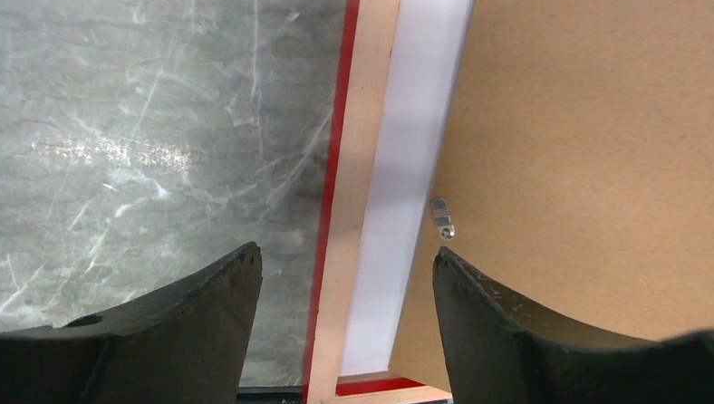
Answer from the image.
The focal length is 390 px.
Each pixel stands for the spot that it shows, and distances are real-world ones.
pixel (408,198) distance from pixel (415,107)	5 cm
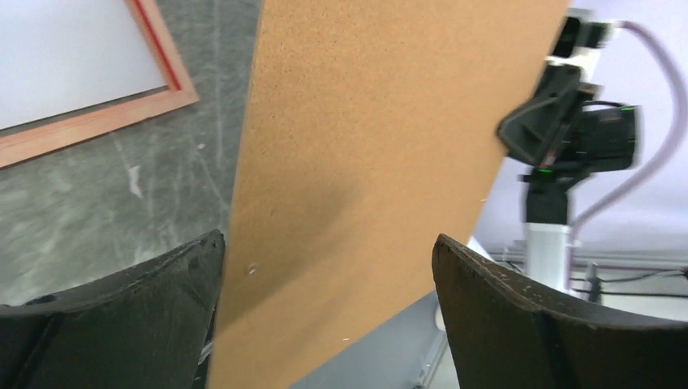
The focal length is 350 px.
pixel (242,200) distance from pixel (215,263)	3 cm
